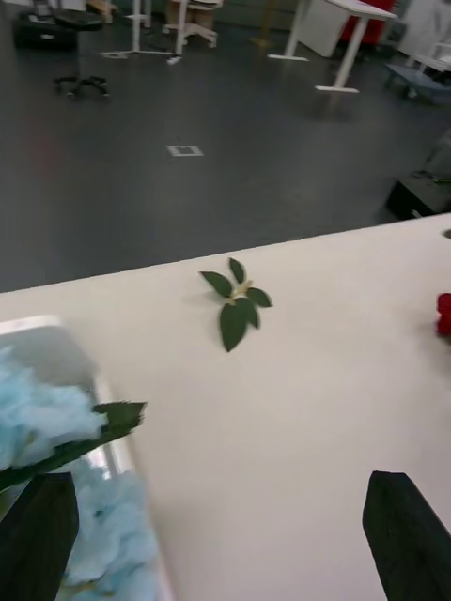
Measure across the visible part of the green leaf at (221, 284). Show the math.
True span ≈ 4.7 cm
Opposite edges: (208, 271), (230, 294)
Span in the image = √((230 − 208)² + (294 − 271)²) = 32 px
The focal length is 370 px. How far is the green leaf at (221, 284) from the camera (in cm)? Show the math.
Distance from the camera = focal length × true span / span in the image = 370 × 4.7 / 32 = 54.3 cm
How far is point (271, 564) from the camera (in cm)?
33.4
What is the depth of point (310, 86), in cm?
413.6
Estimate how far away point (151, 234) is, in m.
1.91
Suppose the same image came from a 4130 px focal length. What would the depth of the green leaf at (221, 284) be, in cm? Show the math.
Distance from the camera = focal length × true span / span in the image = 4130 × 4.7 / 32 = 606.6 cm
